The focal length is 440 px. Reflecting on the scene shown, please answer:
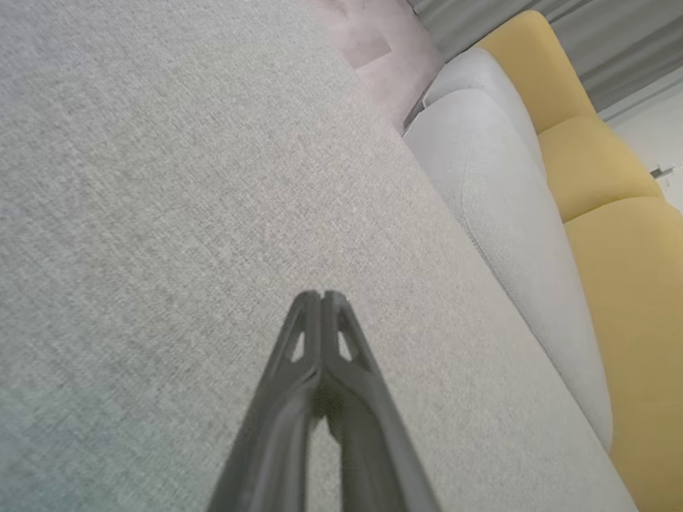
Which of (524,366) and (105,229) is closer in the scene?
(105,229)

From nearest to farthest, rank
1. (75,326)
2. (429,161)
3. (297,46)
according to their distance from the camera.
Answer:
(75,326), (297,46), (429,161)

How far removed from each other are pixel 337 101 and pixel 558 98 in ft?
8.556

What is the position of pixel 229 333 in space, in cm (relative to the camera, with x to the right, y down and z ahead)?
(-3.8, 2.6, 14.8)

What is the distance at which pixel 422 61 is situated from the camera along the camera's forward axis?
8.830 feet

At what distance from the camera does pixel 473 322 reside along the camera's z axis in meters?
0.310

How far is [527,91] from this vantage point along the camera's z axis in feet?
8.290

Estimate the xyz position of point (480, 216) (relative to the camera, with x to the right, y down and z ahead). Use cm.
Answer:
(20.3, -5.8, 65.8)

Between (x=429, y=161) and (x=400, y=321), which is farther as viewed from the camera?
(x=429, y=161)

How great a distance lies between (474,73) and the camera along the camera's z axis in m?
1.801

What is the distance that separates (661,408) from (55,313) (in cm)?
101.6

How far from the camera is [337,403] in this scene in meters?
0.075

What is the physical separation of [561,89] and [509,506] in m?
2.708

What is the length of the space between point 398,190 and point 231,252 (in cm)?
17.9

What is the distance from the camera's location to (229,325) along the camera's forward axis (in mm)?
149

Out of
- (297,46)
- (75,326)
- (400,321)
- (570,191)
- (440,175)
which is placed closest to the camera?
(75,326)

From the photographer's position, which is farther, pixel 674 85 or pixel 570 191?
pixel 674 85

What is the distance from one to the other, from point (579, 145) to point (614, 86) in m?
1.506

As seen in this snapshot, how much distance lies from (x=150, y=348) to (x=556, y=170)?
2.160 meters

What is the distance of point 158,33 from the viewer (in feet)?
0.609

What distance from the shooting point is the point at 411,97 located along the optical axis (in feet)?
6.893

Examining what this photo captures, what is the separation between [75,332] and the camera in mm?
113

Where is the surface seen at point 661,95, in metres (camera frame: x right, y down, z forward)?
(2.019, -1.017, 2.848)
